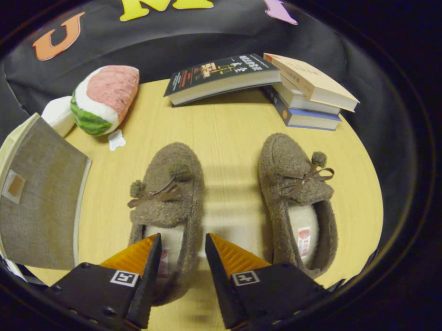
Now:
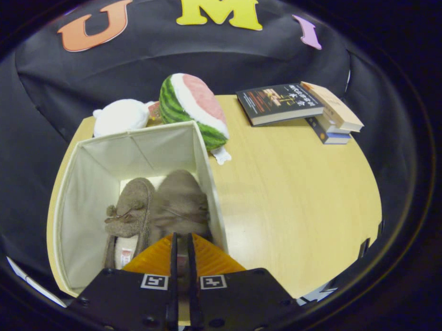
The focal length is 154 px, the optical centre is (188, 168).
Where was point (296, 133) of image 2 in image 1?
[239, 111]
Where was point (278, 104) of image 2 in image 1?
[207, 75]
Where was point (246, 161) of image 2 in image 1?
[137, 147]
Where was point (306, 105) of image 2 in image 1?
[247, 70]
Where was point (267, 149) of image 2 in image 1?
[173, 132]
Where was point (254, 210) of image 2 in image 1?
[116, 206]
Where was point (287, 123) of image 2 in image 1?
[228, 100]
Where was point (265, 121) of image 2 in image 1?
[187, 98]
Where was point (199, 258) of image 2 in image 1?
on the gripper
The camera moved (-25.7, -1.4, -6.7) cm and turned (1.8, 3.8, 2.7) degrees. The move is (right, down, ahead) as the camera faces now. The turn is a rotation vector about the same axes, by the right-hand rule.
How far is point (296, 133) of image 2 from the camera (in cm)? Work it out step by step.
Match in image 1: (239, 111)
Lens distortion: too large to triangulate
Depth ≈ 38.5 cm
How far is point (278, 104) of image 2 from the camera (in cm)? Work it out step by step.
Match in image 1: (207, 75)
Lens distortion: too large to triangulate
Depth ≈ 36.8 cm
